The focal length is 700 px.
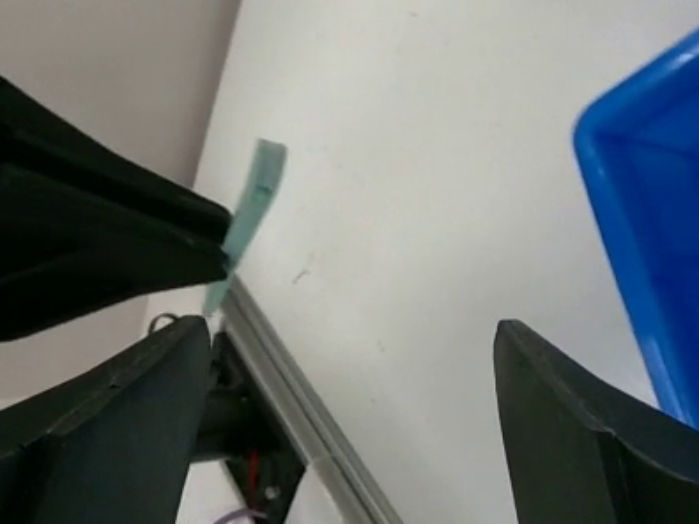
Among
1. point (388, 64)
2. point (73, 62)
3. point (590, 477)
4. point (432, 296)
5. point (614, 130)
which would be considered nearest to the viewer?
point (590, 477)

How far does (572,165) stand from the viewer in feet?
1.188

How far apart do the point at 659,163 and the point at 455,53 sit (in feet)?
0.666

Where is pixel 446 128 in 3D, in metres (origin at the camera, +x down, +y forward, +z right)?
(-0.087, 0.447, 0.063)

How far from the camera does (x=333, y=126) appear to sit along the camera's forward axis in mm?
563

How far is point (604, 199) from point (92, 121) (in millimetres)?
621

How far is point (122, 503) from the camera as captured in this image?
0.334ft

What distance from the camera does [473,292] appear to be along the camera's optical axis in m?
0.423

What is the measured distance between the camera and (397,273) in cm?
48.6

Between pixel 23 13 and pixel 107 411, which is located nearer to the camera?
pixel 107 411

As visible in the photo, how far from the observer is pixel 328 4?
1.899ft

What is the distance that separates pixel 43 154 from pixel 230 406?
18.02 inches

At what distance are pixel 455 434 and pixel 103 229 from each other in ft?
0.971

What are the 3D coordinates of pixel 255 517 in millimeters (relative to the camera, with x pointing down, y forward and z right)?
(233, 643, -85)

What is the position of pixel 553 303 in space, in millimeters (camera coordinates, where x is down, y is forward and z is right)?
(22, 371, 110)

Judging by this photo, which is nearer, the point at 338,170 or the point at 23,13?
the point at 338,170

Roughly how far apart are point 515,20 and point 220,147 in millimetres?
426

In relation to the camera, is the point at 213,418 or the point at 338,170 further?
the point at 213,418

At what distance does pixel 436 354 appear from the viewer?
0.449 m

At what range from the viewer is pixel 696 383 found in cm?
22.8

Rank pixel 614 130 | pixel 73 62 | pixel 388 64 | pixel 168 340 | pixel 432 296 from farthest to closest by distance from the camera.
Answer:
pixel 73 62
pixel 388 64
pixel 432 296
pixel 614 130
pixel 168 340

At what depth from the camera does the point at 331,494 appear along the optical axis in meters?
0.527

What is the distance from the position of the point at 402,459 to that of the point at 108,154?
0.334 m
